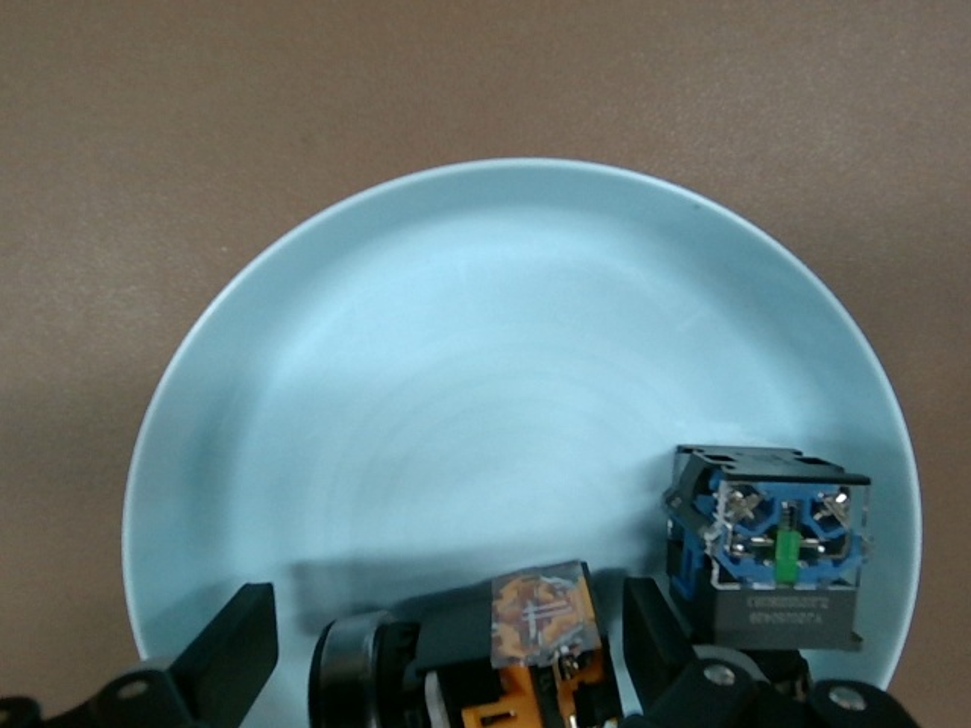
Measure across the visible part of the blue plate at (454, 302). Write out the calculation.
True size ~ 17.3 cm
Opposite edges: (134, 460), (898, 408)
Apparent size = sqrt((898 - 134)**2 + (460 - 408)**2) = 766 px
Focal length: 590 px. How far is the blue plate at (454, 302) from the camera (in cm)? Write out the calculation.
Depth = focal length * true size / apparent size = 590 * 17.3 / 766 = 13.3 cm
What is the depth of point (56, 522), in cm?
15.4
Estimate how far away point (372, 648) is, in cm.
13.1
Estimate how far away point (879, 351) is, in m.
0.150
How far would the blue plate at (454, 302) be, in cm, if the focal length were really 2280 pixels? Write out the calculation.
Depth = focal length * true size / apparent size = 2280 * 17.3 / 766 = 51.5 cm
